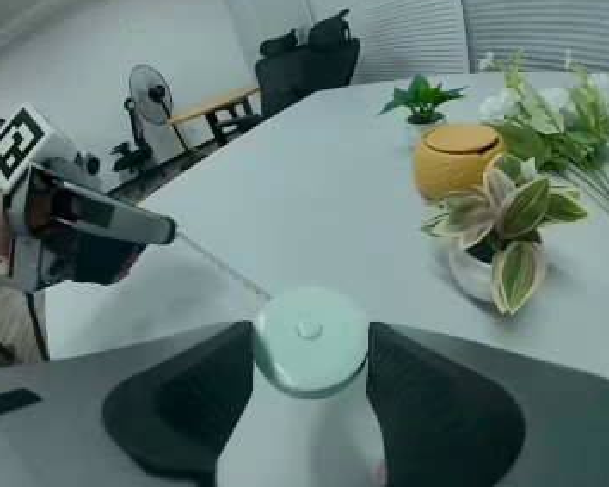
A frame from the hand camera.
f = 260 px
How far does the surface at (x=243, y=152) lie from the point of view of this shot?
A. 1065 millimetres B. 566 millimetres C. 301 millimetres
B
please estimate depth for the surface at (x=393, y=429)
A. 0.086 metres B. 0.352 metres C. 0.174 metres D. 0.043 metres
A
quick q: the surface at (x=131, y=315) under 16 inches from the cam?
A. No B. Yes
B
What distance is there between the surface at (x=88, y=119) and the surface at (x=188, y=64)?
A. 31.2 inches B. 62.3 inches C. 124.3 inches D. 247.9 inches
B
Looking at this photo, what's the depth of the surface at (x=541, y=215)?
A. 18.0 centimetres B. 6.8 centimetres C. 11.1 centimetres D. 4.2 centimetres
C
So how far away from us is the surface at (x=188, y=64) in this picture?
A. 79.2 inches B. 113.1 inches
B
